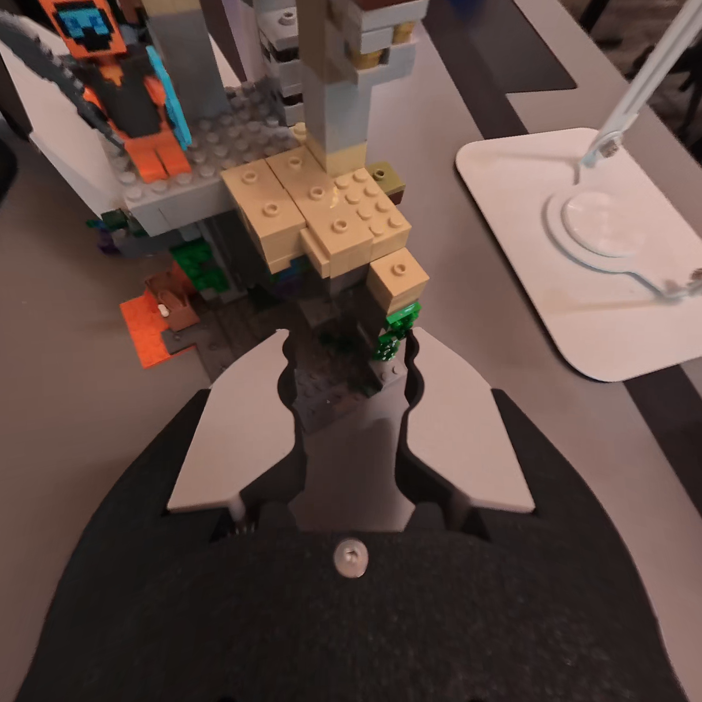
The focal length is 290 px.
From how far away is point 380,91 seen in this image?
0.286 metres

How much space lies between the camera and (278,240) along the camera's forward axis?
10.0cm

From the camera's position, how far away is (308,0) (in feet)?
0.247

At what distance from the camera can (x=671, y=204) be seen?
0.250m

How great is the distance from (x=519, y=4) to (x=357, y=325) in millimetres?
515

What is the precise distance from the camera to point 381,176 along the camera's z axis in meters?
0.120

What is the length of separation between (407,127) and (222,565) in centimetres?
33.5

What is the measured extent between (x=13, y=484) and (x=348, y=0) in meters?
0.238

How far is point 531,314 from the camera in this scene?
20.7 cm

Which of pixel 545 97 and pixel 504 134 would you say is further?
pixel 545 97

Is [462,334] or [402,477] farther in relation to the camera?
[462,334]

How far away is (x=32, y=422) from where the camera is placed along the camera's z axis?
159 millimetres

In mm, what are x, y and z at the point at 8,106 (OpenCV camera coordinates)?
(-133, -95, 114)

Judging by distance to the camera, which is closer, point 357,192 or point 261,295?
point 357,192

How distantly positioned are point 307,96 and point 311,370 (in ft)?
0.409

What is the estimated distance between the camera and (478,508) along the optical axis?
61 millimetres

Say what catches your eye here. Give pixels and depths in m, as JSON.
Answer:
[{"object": "tan platform", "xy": [315, 213], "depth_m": 0.101}, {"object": "brown chest", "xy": [176, 309], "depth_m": 0.171}, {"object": "minifigure", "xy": [125, 106], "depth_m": 0.089}, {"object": "dark base plate", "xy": [323, 399], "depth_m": 0.171}]

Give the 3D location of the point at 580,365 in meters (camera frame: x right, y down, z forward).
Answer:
(0.148, 0.010, 0.191)
